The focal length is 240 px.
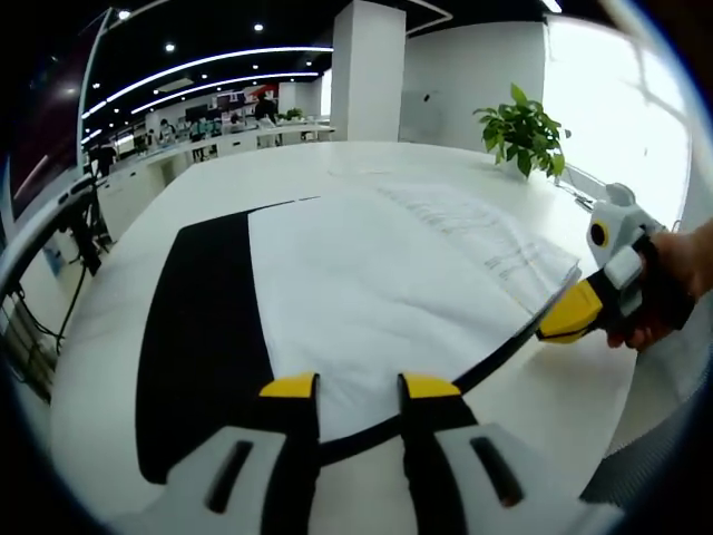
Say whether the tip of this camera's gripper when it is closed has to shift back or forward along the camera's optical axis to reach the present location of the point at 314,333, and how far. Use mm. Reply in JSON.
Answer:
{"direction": "forward", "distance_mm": 31}

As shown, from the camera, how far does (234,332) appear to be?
0.144 m

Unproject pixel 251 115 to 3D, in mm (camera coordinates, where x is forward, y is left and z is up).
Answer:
(3388, 2030, 2861)

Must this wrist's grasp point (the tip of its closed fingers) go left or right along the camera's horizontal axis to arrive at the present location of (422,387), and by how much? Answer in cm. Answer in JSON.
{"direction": "right", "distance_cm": 2.4}

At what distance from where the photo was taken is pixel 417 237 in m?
0.241

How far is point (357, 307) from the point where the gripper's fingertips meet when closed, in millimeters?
60

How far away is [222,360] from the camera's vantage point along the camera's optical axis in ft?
0.411

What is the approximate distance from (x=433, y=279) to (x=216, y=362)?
176 mm

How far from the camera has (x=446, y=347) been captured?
138mm

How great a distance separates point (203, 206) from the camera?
33.0 cm

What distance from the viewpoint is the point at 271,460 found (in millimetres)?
49

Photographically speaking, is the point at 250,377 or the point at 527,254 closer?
the point at 250,377

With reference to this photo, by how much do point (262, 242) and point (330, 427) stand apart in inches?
7.72

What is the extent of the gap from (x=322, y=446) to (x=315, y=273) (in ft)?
0.444

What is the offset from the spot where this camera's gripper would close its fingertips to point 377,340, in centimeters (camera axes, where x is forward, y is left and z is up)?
(2.8, -0.8, 1.2)

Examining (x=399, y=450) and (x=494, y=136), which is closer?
(x=399, y=450)

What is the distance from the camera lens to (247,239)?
244 millimetres

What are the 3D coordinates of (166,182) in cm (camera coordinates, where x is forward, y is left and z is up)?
(193.2, 227.5, 100.7)

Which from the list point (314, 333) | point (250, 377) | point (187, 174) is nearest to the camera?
point (250, 377)

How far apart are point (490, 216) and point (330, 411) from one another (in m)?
0.331

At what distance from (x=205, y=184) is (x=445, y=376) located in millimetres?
592

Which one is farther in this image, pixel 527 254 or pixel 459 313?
pixel 527 254

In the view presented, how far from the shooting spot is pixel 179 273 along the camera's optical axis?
0.624 feet

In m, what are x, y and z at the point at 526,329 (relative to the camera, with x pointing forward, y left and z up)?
(0.155, -0.140, -0.052)

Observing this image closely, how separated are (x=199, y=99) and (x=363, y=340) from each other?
7.191 metres

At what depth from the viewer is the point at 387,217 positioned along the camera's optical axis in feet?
0.907

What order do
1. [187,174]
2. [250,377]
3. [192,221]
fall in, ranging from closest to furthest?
1. [250,377]
2. [192,221]
3. [187,174]
